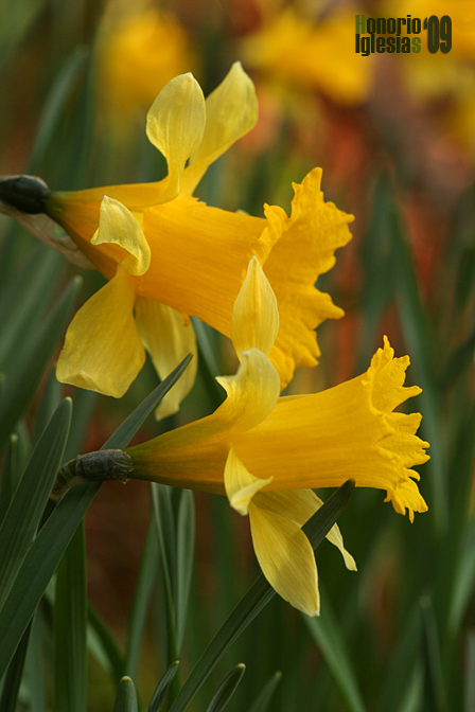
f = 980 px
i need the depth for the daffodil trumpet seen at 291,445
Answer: About 16.5 cm
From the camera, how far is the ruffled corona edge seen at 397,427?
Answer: About 17.4 cm
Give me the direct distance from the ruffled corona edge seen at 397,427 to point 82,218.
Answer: About 7.6 cm
